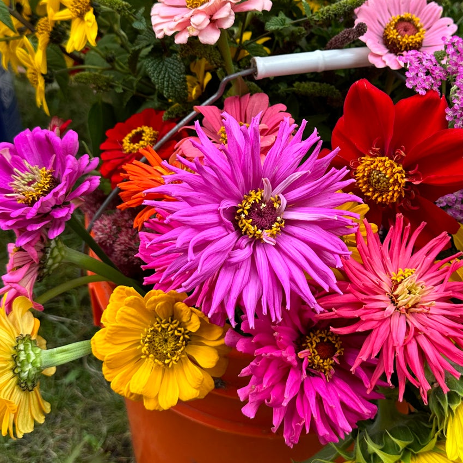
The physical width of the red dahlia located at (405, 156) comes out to 11 cm.
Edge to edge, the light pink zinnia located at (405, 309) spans 10 cm.
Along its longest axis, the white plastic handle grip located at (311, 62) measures 8 cm.
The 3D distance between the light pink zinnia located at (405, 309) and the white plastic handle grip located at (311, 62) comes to 18 cm.
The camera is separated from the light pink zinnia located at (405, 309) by 54 cm.
